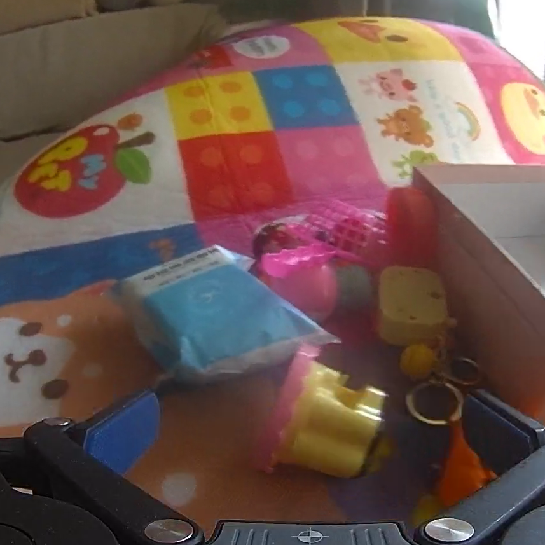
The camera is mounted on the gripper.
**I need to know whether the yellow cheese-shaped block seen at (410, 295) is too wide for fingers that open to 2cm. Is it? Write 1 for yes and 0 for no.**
1

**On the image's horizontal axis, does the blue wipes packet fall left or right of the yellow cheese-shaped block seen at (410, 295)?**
left

